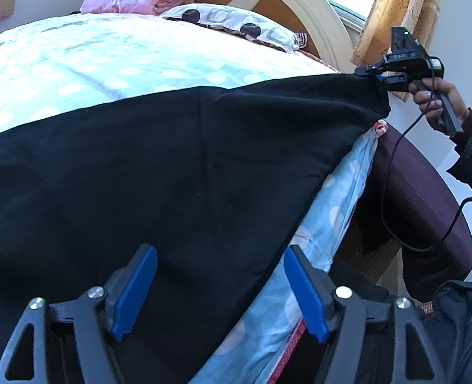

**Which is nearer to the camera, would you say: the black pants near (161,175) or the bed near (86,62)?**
the black pants

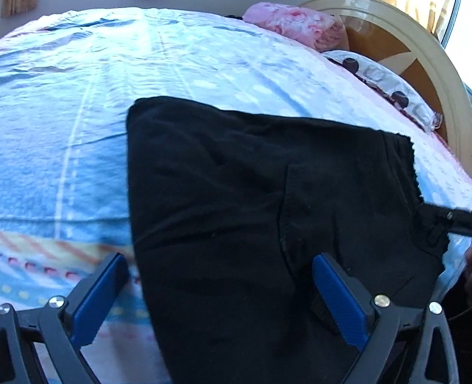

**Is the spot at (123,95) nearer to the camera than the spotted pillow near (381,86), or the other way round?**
the spot at (123,95)

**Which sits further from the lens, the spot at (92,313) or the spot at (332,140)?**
the spot at (332,140)

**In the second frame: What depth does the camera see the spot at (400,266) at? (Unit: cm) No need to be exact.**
13 centimetres

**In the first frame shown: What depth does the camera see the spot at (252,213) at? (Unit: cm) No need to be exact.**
16 centimetres

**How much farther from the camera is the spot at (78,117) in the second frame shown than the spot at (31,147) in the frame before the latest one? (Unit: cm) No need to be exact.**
5 centimetres

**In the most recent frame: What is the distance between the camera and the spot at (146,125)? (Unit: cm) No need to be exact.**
13 centimetres

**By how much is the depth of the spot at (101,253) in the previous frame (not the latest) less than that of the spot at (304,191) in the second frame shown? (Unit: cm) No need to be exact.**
4 centimetres

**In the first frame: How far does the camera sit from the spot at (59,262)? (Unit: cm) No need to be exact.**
8 centimetres

